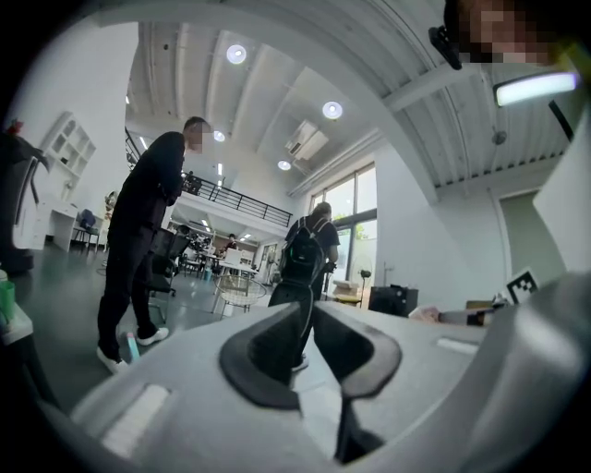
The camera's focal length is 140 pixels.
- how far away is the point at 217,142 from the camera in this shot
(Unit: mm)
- 5160 mm
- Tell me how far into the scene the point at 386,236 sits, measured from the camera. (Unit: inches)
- 102.5 in
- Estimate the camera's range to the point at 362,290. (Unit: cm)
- 261.4 cm
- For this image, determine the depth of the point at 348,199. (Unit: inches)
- 168.9 in
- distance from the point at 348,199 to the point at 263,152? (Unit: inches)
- 170.7 in
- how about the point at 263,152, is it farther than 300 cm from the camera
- yes
